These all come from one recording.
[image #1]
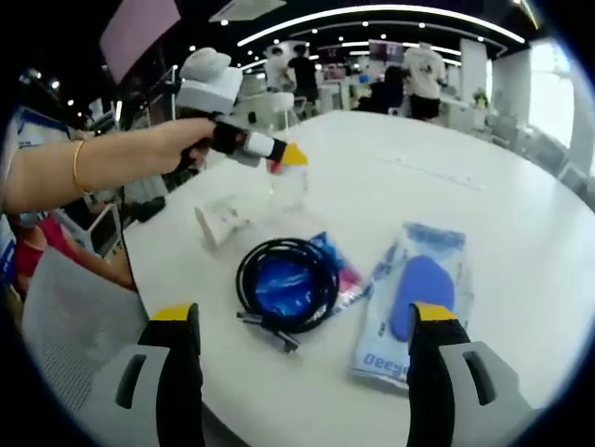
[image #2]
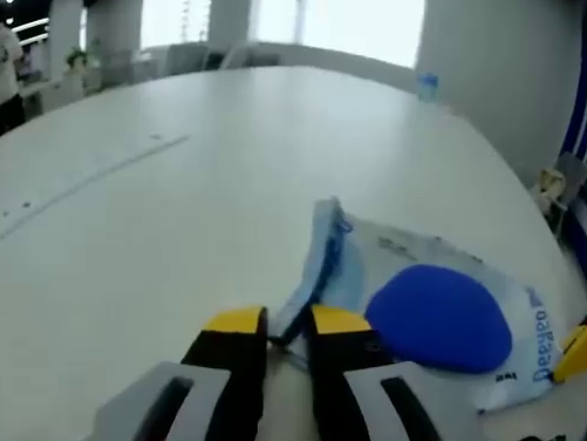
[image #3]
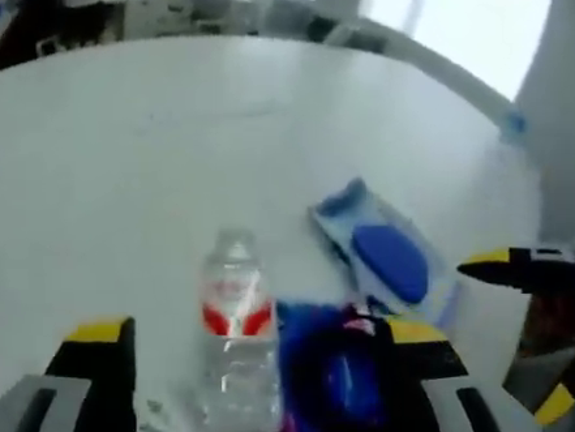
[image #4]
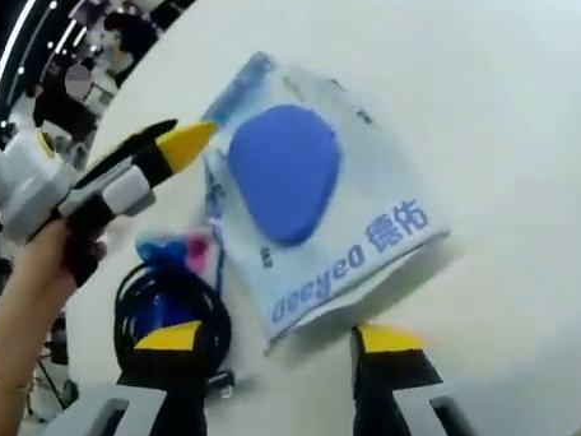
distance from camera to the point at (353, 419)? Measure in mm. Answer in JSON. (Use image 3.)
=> {"value_mm": 147}
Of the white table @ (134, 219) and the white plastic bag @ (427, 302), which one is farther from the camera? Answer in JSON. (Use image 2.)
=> {"value": "white table"}
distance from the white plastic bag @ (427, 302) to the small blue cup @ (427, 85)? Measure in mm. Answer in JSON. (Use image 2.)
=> {"value_mm": 1377}
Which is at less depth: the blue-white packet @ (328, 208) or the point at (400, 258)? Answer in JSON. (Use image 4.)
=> {"value": "point at (400, 258)"}
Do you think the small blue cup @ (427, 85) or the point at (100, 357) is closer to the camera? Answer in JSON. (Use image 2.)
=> {"value": "point at (100, 357)"}
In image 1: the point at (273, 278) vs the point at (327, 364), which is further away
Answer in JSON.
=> {"value": "point at (273, 278)"}
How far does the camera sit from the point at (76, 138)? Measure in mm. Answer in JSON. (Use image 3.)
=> {"value_mm": 298}
